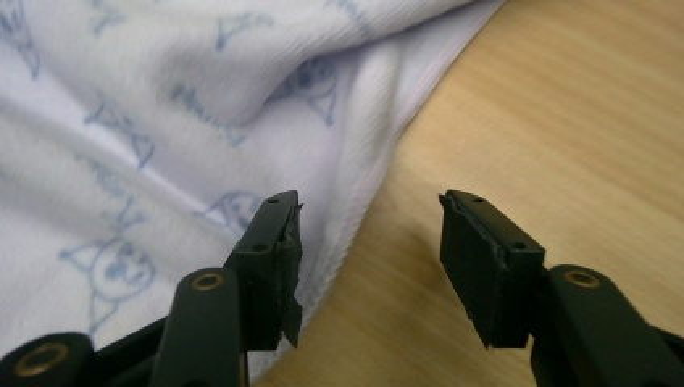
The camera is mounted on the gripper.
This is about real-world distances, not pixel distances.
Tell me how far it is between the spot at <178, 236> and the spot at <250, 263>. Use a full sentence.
The real-world distance between the spot at <178, 236> and the spot at <250, 263> is approximately 5.1 centimeters.
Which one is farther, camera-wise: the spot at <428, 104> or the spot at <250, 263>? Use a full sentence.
As for the spot at <428, 104> and the spot at <250, 263>, the farther away is the spot at <428, 104>.
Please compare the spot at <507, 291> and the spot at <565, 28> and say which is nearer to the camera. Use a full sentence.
In the comparison between the spot at <507, 291> and the spot at <565, 28>, the closer to the camera is the spot at <507, 291>.
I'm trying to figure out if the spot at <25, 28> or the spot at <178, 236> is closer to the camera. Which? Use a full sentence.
Depth-wise, of the spot at <25, 28> and the spot at <178, 236>, the nearer is the spot at <178, 236>.
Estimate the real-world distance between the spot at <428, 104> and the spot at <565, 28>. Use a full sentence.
The distance separating the spot at <428, 104> and the spot at <565, 28> is roughly 7.0 centimeters.
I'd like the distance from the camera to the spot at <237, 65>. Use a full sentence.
The spot at <237, 65> lies at roughly 11.7 centimeters from the camera.
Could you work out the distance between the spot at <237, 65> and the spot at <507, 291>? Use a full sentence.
Measured in 3D, the distance from the spot at <237, 65> to the spot at <507, 291> is 10.4 centimeters.
